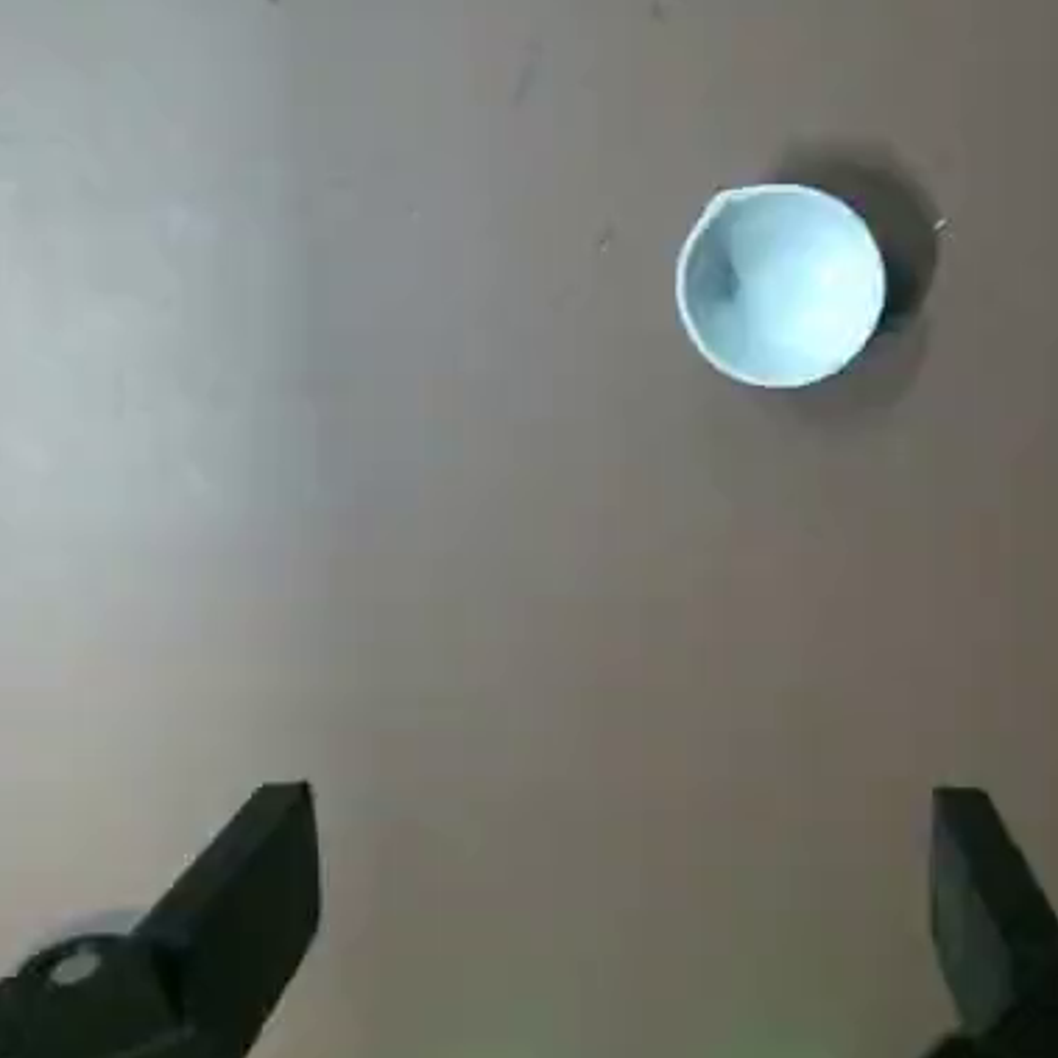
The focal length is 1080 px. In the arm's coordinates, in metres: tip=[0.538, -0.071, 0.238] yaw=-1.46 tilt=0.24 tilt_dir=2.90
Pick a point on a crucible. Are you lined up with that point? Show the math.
Crucible: pixel (783, 286)
Going straight down, the gripper lands at: (720, 370)
Gap right in the picture ≈ 0.020 m
Gap up in the picture ≈ 0.024 m
Picture right, in the arm's axes = (cos(yaw), sin(yaw)) = (cos(-1.46), sin(-1.46)) = (0.111, -0.994)
Picture up, in the arm's axes = (-sin(yaw), cos(yaw)) = (0.994, 0.111)
Move = gap right × picture right + gap up × picture up = 0.020 × (0.111, -0.994) + 0.024 × (0.994, 0.111) = (0.026, -0.017) m
Goal = tip + move = (0.538, -0.071) + (0.026, -0.017) = (0.564, -0.088) m
Distance to move = √(0.026² + (-0.017)²) = 0.031 m
Lined up (within 0.02 m)? 0.031 ≥ 0.02, so no
